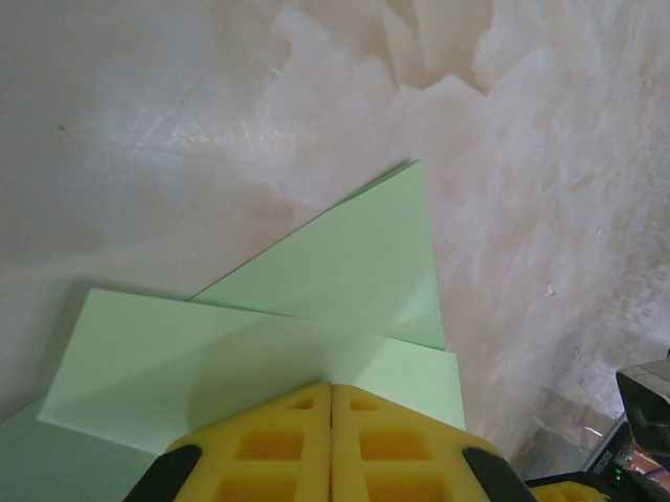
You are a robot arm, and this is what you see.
Tell me the distance from the viewpoint to the spot at pixel (336, 228).
A) 120 millimeters
B) 82 millimeters
B
Determine whether the spot at pixel (86, 461) is positioned at a distance of less than 80 millimeters from the camera.
A) No
B) Yes
B
what is distance between the spot at pixel (336, 228) and the spot at pixel (300, 157)
Report lengths in millimeters.
17 millimeters
the depth at the spot at pixel (574, 361)?
A) 153 millimeters
B) 66 millimeters
C) 100 millimeters
D) 233 millimeters
D
Compare the depth of the spot at pixel (300, 157) and the spot at pixel (537, 351). Which is farther?
A) the spot at pixel (300, 157)
B) the spot at pixel (537, 351)
B
For this image, determine the depth of the spot at pixel (629, 227).
A) 484 millimeters
B) 235 millimeters
B
What depth does the camera see the spot at pixel (375, 161) at?
A) 19 millimeters
B) 84 millimeters
C) 40 millimeters
D) 180 millimeters
B
need distance the spot at pixel (86, 461) to the spot at pixel (574, 361)
A) 514 millimeters
B) 249 millimeters
B
